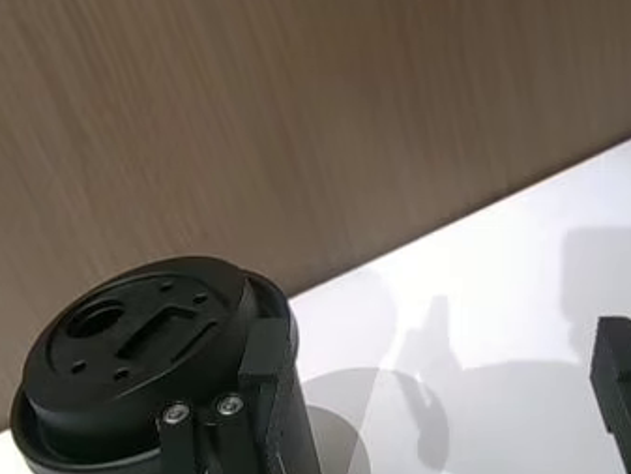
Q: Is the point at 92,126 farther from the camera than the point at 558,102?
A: no
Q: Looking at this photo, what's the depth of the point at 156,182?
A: 0.366m
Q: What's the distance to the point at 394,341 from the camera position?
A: 0.350m
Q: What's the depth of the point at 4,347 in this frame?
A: 0.379m
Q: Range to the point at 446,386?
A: 0.310m
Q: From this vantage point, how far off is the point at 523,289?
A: 0.354m
